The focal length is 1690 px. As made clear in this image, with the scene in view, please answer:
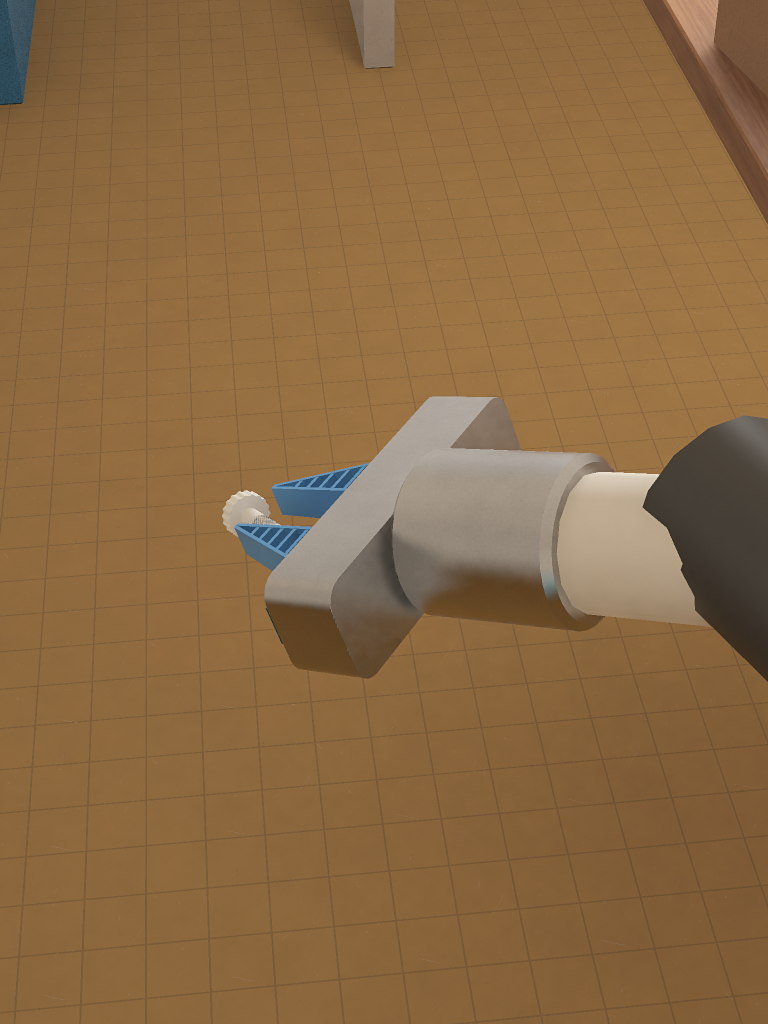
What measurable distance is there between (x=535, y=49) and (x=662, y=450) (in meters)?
1.112

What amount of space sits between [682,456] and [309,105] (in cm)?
225.0

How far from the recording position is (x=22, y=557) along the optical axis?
6.108 ft

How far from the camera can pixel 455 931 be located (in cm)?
147.3

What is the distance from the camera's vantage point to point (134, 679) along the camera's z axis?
1.715m

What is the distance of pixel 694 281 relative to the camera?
7.489 feet

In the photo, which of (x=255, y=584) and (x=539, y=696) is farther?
(x=255, y=584)

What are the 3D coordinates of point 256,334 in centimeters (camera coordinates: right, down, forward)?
(-16.6, -23.1, 219.6)

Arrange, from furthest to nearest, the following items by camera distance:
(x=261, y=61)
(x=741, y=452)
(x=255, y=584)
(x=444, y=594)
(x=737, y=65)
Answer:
(x=261, y=61)
(x=255, y=584)
(x=737, y=65)
(x=444, y=594)
(x=741, y=452)

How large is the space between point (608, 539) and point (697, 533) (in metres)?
0.035

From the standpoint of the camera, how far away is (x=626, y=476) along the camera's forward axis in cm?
57.9

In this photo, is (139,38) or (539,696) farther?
(139,38)

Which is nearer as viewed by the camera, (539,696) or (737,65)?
(737,65)

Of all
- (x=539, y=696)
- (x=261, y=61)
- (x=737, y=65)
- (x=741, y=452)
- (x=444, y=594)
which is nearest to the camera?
(x=741, y=452)

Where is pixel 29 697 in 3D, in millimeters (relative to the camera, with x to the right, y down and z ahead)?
(-357, 187, 1697)

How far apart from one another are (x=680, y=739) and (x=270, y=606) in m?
1.107

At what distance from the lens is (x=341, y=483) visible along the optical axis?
2.220 ft

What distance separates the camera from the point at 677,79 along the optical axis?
275.6 cm

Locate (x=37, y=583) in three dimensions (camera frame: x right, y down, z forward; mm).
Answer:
(-376, 77, 1828)

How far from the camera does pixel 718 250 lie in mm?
2344

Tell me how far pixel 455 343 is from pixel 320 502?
1.515 metres

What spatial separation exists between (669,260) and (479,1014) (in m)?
1.235

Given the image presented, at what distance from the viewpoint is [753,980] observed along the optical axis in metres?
1.431
